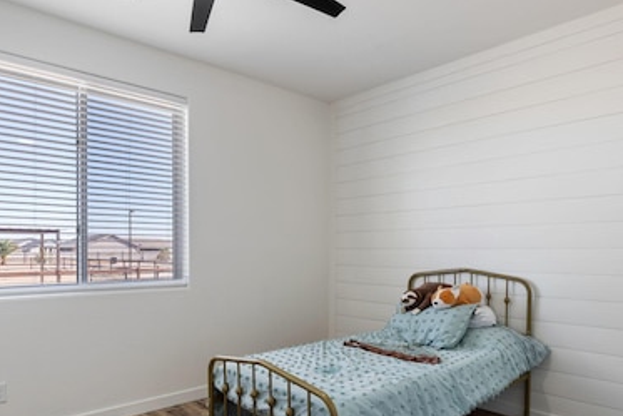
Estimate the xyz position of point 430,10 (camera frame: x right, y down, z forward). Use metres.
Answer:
(0.76, -1.24, 3.01)

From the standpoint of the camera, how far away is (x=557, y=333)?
119 inches

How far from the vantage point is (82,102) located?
3268 millimetres

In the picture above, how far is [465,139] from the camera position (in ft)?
11.9

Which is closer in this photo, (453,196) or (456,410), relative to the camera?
(456,410)

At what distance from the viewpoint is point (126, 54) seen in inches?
135

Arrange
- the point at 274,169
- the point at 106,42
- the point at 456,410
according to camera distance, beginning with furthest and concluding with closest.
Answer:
the point at 274,169 → the point at 106,42 → the point at 456,410

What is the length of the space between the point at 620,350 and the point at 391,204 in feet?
6.68

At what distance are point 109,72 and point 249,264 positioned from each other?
1.83 meters

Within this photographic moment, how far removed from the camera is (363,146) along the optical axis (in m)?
4.45

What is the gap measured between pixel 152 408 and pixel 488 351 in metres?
2.42

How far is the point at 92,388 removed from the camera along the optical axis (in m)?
3.07

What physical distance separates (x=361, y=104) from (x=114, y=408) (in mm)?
3333

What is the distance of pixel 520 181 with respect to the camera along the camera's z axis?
3.30 metres

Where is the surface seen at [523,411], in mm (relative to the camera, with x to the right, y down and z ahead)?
(1520, 1463, 3146)

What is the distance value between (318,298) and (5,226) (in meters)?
2.69

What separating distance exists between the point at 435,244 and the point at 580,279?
1113 mm

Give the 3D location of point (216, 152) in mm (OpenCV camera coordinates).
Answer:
(-787, -443, 3868)

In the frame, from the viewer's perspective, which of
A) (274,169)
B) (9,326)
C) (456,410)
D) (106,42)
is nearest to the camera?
(456,410)

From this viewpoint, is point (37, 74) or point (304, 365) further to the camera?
point (37, 74)

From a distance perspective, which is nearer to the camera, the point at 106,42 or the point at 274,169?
the point at 106,42

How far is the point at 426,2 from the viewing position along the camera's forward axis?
292 centimetres

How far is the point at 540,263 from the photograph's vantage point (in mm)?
3150
